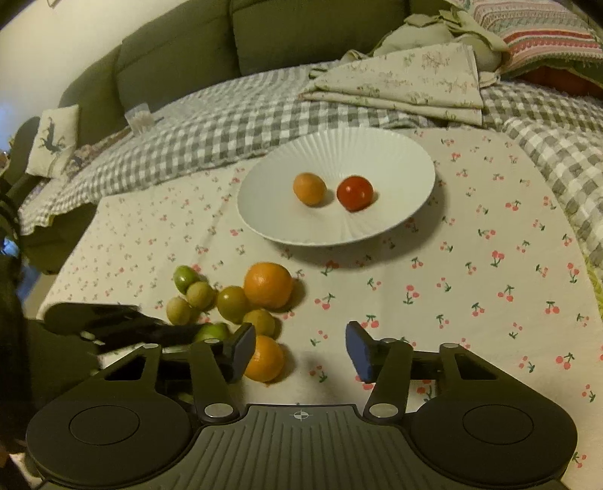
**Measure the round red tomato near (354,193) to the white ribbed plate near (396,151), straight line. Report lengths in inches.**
Roughly 3 in.

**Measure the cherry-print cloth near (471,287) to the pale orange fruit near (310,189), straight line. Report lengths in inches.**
Roughly 7 in.

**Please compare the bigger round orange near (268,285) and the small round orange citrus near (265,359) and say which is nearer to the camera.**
The small round orange citrus.

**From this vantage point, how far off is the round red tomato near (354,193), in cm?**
Roughly 27 cm.

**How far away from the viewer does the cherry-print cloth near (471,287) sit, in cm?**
Roughly 20 cm.

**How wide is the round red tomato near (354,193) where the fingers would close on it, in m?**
Roughly 0.04 m.

